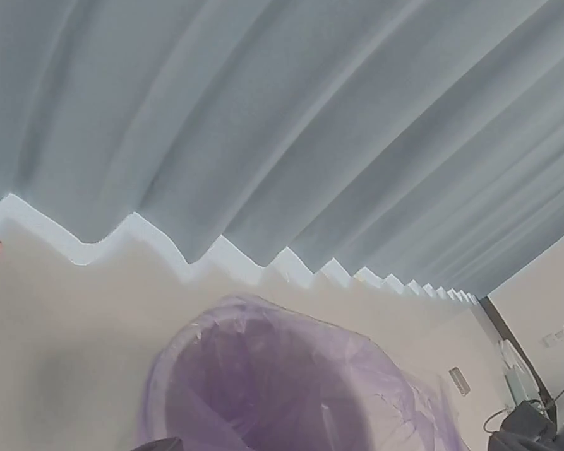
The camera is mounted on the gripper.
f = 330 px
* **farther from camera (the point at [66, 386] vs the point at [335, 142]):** the point at [335, 142]
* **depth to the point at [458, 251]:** 1.237 m
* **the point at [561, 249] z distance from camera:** 1.858 m
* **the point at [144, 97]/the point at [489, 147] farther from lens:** the point at [489, 147]
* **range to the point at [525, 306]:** 1.981 m
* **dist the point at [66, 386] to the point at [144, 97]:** 0.366 m
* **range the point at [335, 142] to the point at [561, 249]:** 2.324 m
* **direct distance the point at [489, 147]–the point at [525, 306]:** 1.951 m
